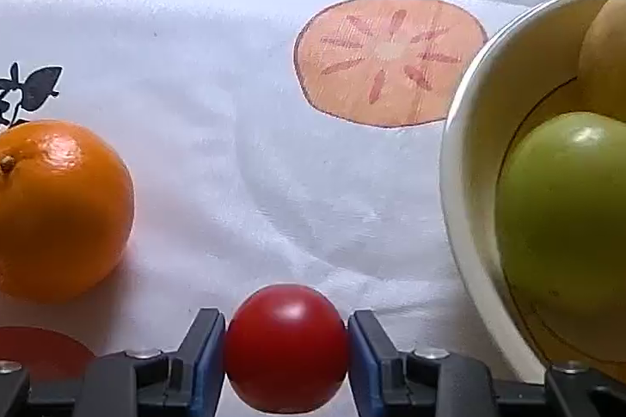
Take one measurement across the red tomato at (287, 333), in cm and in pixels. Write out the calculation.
Actual size ≈ 2.8 cm
Edge pixels: (283, 415), (290, 285)
Size in the image = sqrt((290 - 283)^2 + (415 - 285)^2) = 130 px
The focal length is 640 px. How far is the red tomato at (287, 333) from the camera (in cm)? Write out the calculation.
Depth = focal length * actual size / size in the image = 640 * 2.8 / 130 = 13.8 cm
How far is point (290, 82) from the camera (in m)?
0.26
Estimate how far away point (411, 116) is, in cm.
24.0
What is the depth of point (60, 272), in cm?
19.0
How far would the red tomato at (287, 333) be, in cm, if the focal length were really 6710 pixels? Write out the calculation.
Depth = focal length * actual size / size in the image = 6710 * 2.8 / 130 = 144.5 cm
